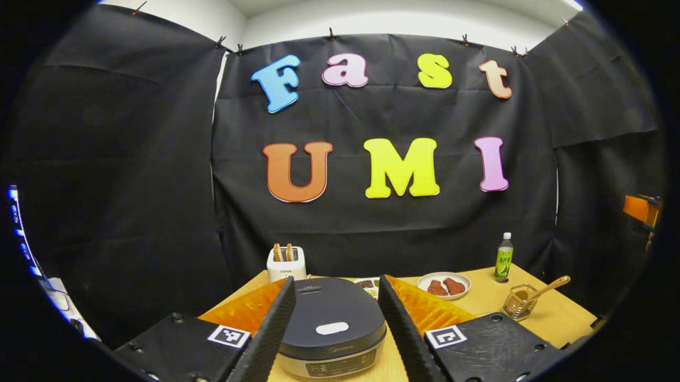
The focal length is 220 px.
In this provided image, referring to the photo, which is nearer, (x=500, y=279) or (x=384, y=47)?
(x=500, y=279)

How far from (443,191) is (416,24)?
115.2 cm

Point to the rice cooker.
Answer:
[332, 326]

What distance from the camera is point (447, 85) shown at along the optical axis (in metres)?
0.900

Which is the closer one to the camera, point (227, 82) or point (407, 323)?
point (407, 323)

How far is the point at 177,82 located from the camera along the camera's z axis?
67.4 cm

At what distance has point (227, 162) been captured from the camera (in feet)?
3.098

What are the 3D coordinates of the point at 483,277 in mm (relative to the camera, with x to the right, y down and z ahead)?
(576, 405, 682)

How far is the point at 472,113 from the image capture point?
887 millimetres

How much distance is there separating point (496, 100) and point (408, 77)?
506 mm

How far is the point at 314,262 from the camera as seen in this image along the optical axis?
0.961 meters

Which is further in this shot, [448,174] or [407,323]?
[448,174]

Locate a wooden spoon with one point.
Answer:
(549, 287)

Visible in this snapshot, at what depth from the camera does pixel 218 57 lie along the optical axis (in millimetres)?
859

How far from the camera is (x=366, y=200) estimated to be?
3.172 ft

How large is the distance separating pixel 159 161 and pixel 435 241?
4.257ft

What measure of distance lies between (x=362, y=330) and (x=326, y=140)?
2.894 feet

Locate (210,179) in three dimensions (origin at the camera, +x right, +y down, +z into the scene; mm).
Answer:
(-619, -55, 912)

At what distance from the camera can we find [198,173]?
33.65 inches
